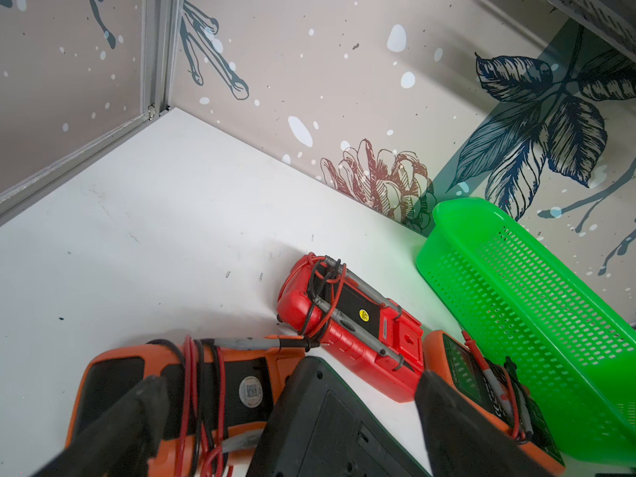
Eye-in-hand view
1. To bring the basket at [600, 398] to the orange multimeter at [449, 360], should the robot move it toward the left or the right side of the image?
left
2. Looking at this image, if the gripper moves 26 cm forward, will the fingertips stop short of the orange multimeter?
no
